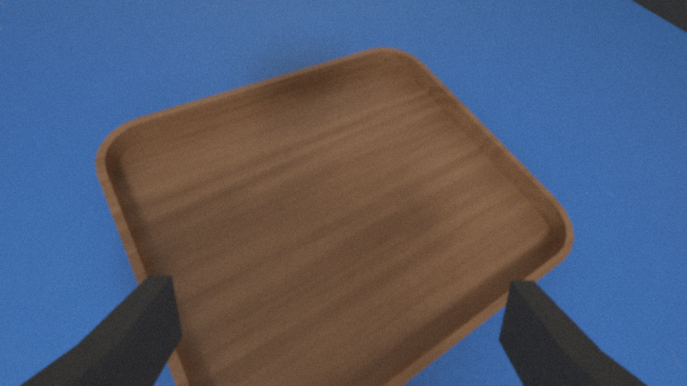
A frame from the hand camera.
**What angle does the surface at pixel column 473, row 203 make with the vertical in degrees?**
90

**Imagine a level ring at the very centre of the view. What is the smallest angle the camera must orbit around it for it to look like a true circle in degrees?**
33

